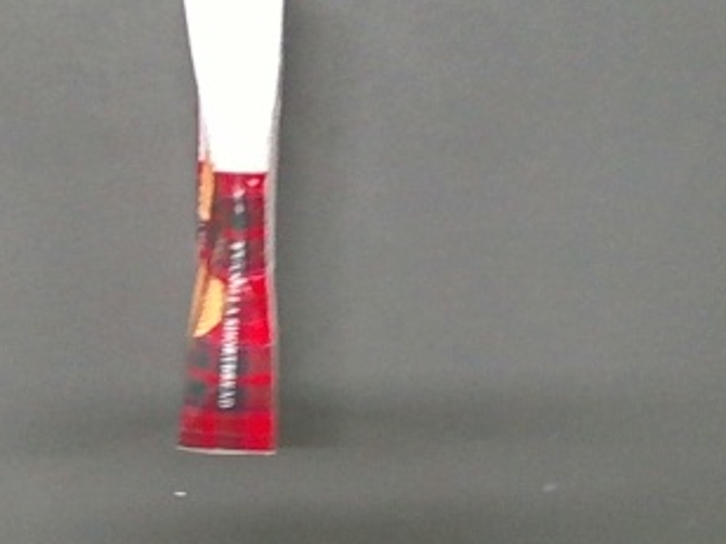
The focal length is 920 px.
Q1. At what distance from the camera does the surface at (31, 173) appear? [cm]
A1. Around 46.1 centimetres

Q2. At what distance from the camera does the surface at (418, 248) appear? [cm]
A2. Around 48.1 centimetres

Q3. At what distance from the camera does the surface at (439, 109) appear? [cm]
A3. Around 47.1 centimetres

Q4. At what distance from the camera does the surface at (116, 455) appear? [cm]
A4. Around 48.8 centimetres

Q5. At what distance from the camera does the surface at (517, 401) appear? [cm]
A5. Around 49.8 centimetres

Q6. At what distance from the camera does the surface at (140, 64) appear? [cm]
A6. Around 45.7 centimetres

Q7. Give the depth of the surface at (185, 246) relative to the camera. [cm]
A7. Around 47.3 centimetres

